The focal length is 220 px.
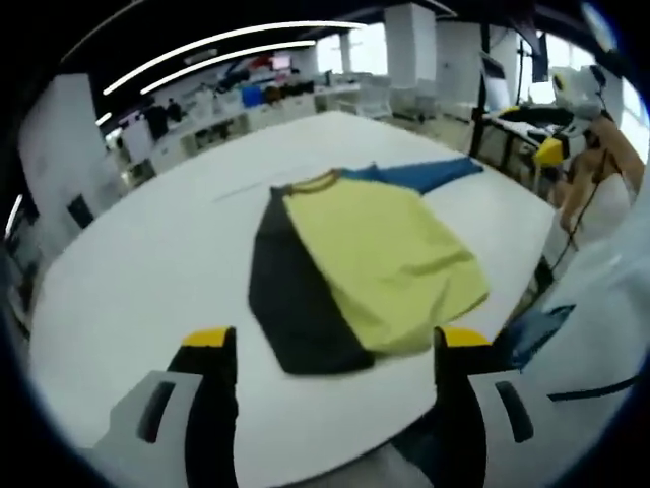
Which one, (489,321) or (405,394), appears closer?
(405,394)

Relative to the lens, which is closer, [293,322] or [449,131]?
[293,322]

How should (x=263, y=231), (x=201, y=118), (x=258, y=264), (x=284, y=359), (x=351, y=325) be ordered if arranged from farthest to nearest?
(x=201, y=118)
(x=263, y=231)
(x=258, y=264)
(x=351, y=325)
(x=284, y=359)

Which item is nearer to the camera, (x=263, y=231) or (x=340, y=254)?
(x=340, y=254)

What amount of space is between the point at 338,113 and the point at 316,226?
3.178ft

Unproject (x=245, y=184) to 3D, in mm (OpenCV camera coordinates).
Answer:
(-237, -144, 536)

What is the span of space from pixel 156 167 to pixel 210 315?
2.288 metres

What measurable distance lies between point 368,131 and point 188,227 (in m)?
0.708

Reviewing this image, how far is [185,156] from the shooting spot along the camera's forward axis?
1751mm

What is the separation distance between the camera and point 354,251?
1.076 ft

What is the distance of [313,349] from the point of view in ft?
0.714

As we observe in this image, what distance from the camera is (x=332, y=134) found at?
76.5cm

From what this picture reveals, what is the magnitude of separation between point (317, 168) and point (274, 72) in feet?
16.724

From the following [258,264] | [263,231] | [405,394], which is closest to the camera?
[405,394]

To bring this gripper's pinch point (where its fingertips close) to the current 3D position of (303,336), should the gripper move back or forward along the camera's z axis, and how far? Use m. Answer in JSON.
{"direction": "forward", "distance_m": 0.106}

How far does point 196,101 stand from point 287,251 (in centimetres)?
598.1

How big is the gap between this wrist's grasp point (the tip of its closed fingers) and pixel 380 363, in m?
0.132

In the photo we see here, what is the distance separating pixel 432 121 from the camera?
3.500 meters

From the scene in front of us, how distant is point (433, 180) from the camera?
45.9cm

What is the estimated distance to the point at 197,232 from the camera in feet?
1.336

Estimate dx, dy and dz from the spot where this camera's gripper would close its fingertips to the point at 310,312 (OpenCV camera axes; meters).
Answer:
(-0.026, 0.041, 0.128)

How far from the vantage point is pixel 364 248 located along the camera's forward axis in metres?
0.331

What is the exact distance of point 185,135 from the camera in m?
1.655

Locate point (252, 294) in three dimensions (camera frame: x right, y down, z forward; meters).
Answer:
(-0.115, 0.080, 0.285)

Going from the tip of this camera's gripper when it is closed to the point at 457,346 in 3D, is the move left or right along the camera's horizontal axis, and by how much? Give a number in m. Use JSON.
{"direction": "right", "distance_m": 0.061}

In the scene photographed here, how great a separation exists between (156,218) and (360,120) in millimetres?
928

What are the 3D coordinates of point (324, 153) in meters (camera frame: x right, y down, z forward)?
(-0.027, -0.262, 0.632)
